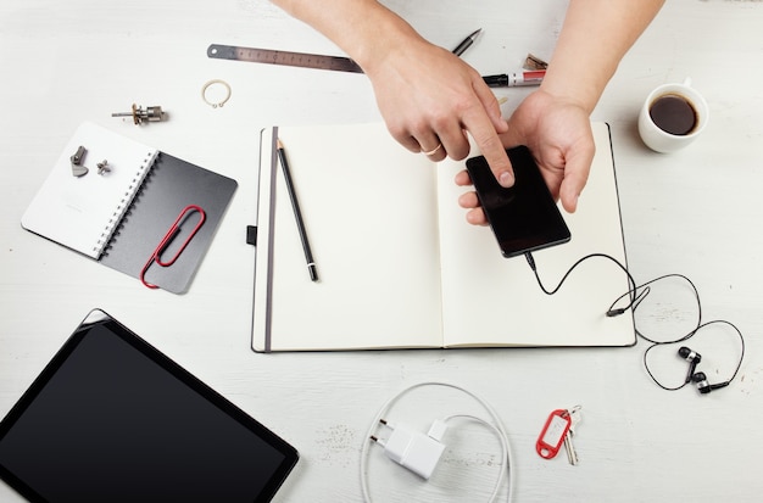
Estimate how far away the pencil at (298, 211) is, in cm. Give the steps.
Edge pixels: (278, 139), (315, 282)
Physical size across the line of sight: about 23.2 cm
Size in pixels = sqrt((315 - 278)^2 + (282 - 139)^2) = 148 px
Focal length: about 560 px
Distance = focal length * physical size / size in pixels = 560 * 23.2 / 148 = 87.8 cm
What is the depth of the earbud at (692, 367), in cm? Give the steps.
Edge pixels: (687, 346), (697, 383)
Physical size across the line of sight: about 5.6 cm
Size in pixels = sqrt((697 - 687)^2 + (383 - 346)^2) = 38 px
Distance = focal length * physical size / size in pixels = 560 * 5.6 / 38 = 82.5 cm
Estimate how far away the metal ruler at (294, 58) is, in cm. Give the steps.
Edge pixels: (206, 50), (358, 65)
Physical size across the line of sight: about 27.1 cm
Size in pixels = sqrt((358 - 206)^2 + (65 - 50)^2) = 153 px
Distance = focal length * physical size / size in pixels = 560 * 27.1 / 153 = 99.2 cm
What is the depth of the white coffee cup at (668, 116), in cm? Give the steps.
Edge pixels: (671, 83), (671, 153)
Physical size across the line of sight: about 11.0 cm
Size in pixels = 153 - 83 = 70 px
Distance = focal length * physical size / size in pixels = 560 * 11.0 / 70 = 88.0 cm
